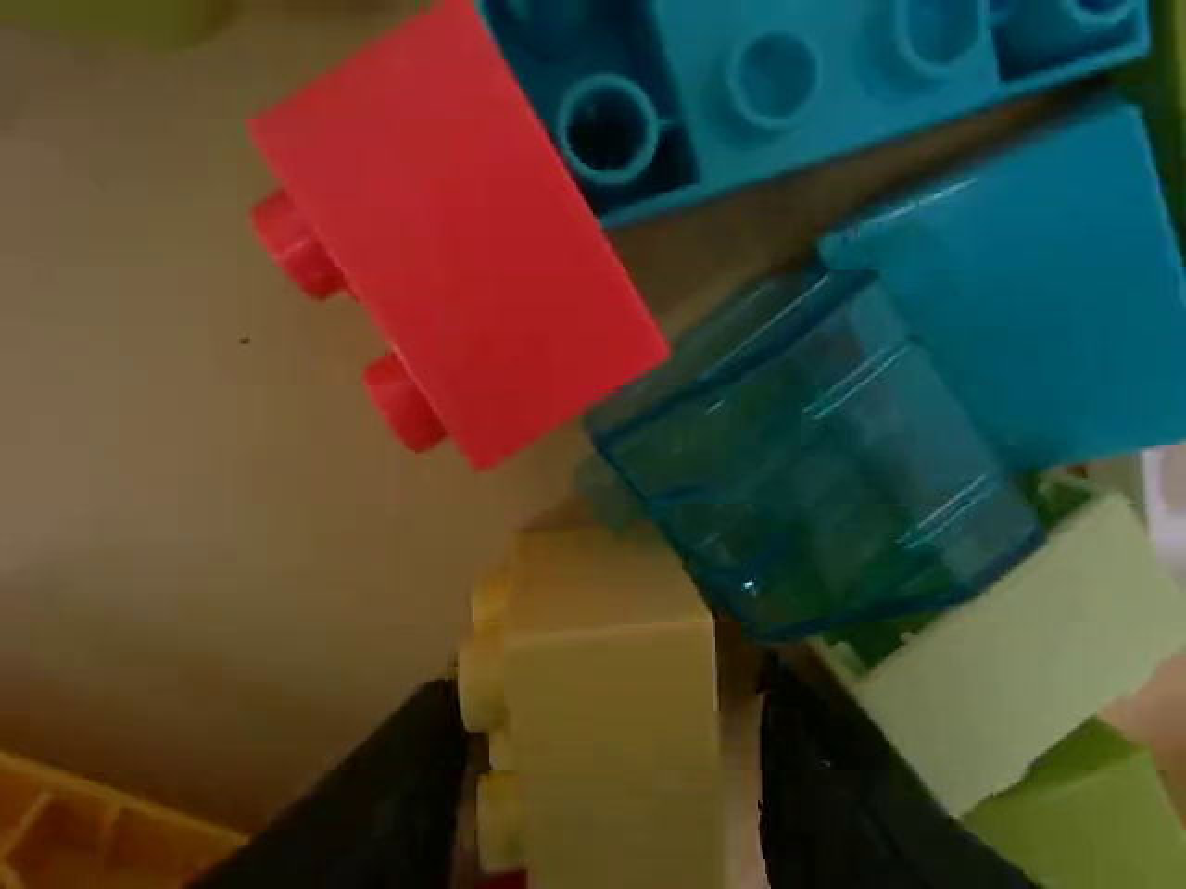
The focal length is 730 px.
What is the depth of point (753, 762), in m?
0.101
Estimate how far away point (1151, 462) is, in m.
0.088
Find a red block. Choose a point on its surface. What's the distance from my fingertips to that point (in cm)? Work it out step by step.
Where the fingertips would meet: at (612, 714), depth ≈ 9.5 cm
Red block: at (464, 223), depth ≈ 5.5 cm
Ahead = object depth - fingertip depth = 5.5 - 9.5 = -4.0 cm
Right of the fingertips ≈ -1.1 cm
Down from the fingertips ≈ -5.2 cm
Total distance = √(ahead² + right² + down²) = √((-4.0)² + (-1.1)² + (-5.2)²) = 6.7 cm
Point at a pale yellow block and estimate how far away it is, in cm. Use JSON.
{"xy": [610, 743], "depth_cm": 6.4}
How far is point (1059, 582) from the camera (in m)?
0.070
